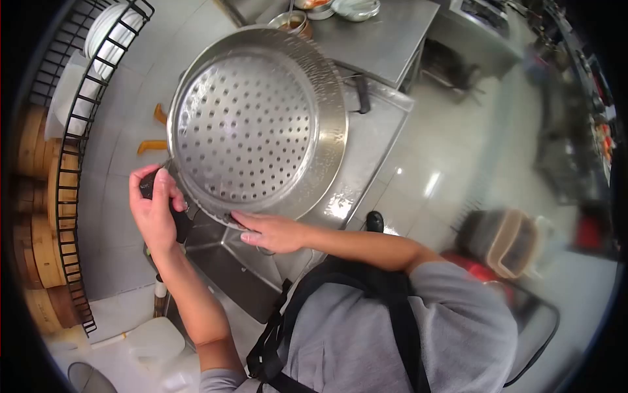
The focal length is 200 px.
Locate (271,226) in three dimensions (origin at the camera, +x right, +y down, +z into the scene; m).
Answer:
(-0.082, 0.057, 0.346)

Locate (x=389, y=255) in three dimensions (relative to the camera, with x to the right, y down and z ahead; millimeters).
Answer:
(129, 110, 339)

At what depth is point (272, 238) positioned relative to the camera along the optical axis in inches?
13.18

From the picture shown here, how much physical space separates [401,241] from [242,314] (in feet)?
2.03

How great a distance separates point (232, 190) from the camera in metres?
0.44

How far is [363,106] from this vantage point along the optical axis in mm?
475

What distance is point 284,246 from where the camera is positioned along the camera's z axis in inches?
13.26

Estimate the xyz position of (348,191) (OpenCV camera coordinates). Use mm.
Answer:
(86, -8, 560)

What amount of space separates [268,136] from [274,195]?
0.516 feet

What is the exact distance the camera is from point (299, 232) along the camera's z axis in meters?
0.35

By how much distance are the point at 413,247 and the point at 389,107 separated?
16.31 inches

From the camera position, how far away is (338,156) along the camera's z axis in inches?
20.57

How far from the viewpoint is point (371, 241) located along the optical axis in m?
0.35

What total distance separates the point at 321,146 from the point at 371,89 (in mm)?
241

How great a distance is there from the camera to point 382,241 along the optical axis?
346mm

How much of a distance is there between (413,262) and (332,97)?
42.9 centimetres

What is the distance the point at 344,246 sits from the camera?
0.35 m
